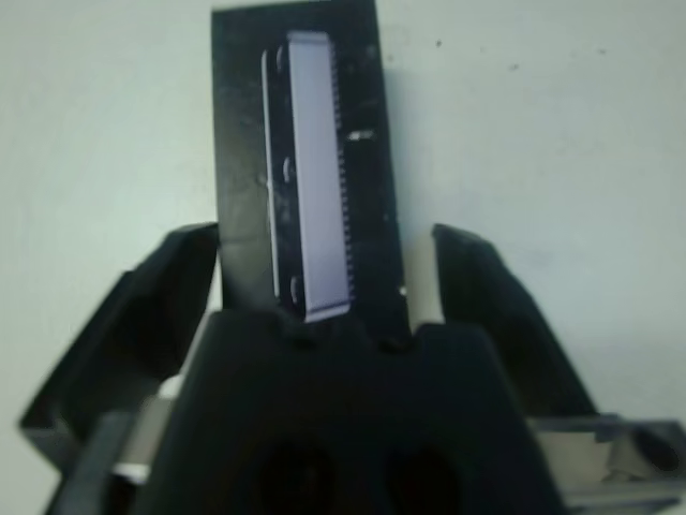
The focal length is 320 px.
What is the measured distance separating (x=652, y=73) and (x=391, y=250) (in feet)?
0.427

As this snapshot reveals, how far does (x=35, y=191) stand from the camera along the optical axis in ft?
0.448

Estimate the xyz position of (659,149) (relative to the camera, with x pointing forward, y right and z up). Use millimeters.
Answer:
(112, 124, 40)

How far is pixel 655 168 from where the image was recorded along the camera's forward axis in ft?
0.365

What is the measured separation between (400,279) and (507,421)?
52mm

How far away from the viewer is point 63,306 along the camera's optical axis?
0.127 m

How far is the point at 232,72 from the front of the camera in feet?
0.355

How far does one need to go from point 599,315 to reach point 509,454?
95 millimetres

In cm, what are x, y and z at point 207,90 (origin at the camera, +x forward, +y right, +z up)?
(13.5, -5.0, 7.2)

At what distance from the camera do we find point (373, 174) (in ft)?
0.326

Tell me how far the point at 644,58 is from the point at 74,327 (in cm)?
25.0

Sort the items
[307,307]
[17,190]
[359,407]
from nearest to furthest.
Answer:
[359,407], [307,307], [17,190]

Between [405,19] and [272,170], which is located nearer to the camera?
[272,170]

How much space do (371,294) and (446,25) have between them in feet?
0.388

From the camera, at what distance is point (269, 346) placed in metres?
0.053

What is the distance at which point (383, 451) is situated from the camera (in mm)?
41

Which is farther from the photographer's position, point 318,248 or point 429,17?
point 429,17

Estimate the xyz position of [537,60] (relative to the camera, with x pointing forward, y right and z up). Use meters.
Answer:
(0.123, 0.084, 0.078)

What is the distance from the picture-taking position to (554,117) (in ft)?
0.389

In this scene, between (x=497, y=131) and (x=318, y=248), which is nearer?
(x=318, y=248)

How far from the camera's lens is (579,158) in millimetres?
115

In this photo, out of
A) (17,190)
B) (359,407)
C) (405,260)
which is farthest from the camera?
(17,190)

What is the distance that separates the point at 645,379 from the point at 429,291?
75mm
